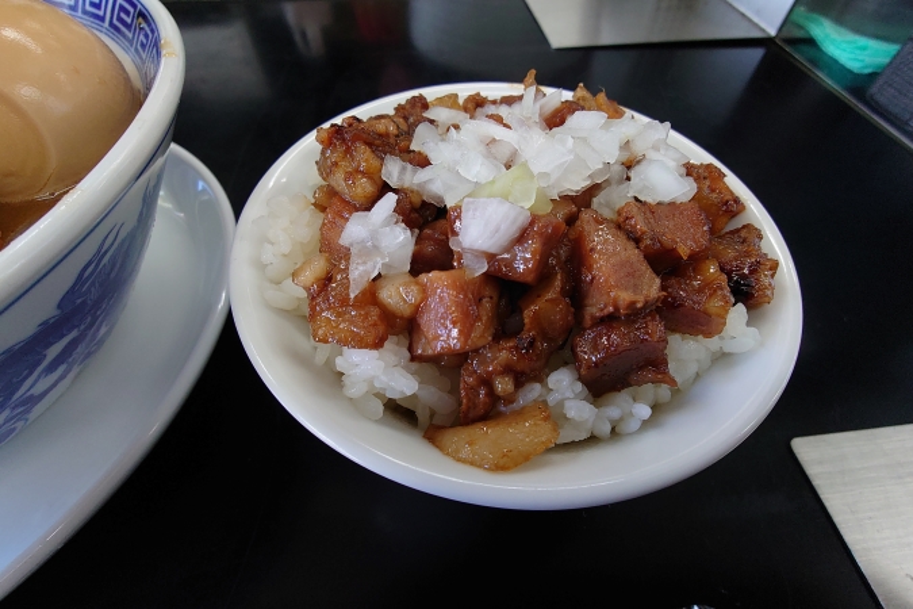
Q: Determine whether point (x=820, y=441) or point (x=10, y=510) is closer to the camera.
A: point (x=10, y=510)
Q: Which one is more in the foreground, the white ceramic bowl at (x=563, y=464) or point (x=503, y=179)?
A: white ceramic bowl at (x=563, y=464)
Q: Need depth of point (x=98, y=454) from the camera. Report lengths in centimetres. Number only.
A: 14.6
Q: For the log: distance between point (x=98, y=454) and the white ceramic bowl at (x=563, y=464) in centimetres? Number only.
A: 10.7
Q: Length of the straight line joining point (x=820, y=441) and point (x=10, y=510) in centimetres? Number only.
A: 21.0
